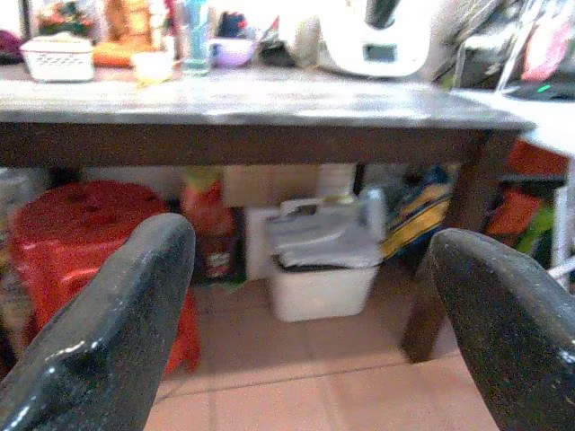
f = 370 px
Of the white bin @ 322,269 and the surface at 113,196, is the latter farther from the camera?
no
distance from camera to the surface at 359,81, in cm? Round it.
around 87 cm
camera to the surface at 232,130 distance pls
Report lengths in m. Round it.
around 0.54 m
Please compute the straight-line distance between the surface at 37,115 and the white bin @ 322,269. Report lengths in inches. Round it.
around 28 in
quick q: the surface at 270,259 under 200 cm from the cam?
yes
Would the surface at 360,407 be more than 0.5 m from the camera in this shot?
yes
